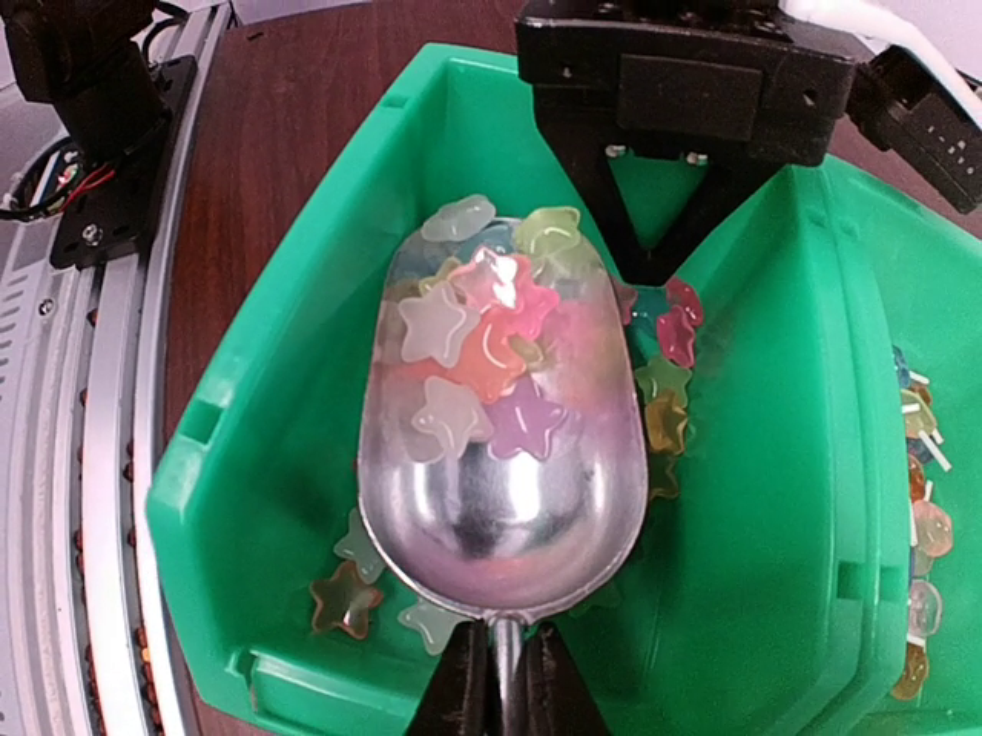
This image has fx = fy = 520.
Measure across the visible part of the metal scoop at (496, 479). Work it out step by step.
Actual size ≈ 5.7 cm
Edges: (359, 500), (644, 458)
Size in the image = √((644 - 359)² + (500 - 458)²) = 288 px
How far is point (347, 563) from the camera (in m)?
0.134
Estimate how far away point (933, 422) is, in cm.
15.7
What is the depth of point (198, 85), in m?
0.294
